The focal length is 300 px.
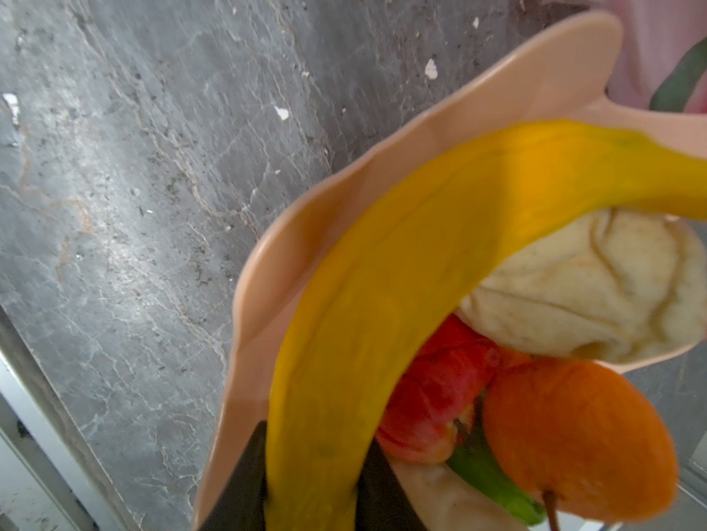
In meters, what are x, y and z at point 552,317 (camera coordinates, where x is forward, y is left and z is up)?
(0.095, -0.057, -0.014)

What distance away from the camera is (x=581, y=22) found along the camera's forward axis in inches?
3.19

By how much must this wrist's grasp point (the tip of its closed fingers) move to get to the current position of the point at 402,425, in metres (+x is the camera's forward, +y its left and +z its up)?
(0.016, -0.030, -0.003)

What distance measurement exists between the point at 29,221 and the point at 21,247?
0.035ft

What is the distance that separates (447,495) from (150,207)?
0.164 m

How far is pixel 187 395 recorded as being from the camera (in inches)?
5.72

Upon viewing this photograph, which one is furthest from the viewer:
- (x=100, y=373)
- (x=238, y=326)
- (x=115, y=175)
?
(x=100, y=373)

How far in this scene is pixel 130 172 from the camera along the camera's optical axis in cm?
10.5

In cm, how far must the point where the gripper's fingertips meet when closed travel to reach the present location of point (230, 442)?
2.8

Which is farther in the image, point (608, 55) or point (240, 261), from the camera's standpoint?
point (240, 261)

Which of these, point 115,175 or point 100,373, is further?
point 100,373

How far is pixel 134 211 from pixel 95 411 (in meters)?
0.096

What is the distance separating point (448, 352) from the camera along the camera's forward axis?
0.374 feet

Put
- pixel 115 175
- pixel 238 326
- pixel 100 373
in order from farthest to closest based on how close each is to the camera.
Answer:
pixel 100 373
pixel 115 175
pixel 238 326

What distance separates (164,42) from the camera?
9.7 cm

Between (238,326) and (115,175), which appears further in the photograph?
(115,175)

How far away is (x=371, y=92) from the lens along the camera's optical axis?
13.4cm

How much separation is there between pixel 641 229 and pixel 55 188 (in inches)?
7.25

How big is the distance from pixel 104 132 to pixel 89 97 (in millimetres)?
11

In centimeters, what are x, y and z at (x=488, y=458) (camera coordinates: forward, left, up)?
(13.7, -5.7, -7.8)

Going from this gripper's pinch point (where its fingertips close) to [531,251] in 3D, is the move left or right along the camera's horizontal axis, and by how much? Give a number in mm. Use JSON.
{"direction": "right", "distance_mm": 63}

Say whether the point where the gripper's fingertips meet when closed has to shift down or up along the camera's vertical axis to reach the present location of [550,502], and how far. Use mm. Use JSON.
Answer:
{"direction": "down", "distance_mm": 27}

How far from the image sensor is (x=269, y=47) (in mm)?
112

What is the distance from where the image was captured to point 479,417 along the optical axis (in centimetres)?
13.3

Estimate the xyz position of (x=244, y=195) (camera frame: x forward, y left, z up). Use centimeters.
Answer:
(12.5, 4.9, 2.9)

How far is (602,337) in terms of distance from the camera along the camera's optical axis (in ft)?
0.297

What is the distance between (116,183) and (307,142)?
3.06 inches
